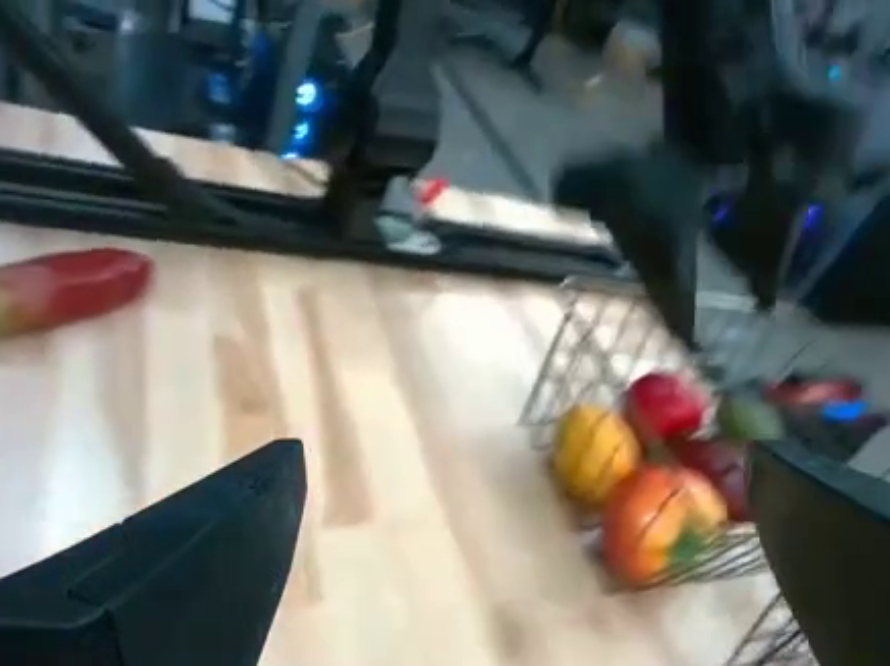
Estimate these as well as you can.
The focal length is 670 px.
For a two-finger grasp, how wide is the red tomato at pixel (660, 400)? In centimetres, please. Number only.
6.4
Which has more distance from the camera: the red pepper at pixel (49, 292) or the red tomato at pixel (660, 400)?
red tomato
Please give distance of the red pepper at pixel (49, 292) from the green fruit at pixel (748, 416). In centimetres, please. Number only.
54.7
